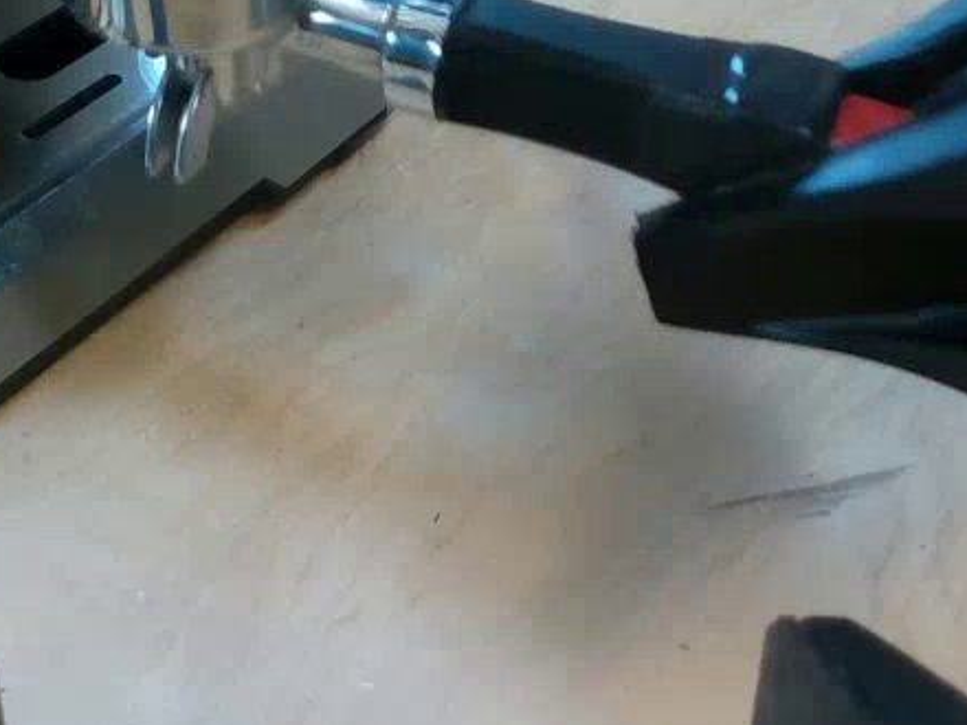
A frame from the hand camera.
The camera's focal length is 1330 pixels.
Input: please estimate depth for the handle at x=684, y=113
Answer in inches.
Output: Around 9.1 in.
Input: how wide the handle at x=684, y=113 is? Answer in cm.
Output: Around 2.5 cm.
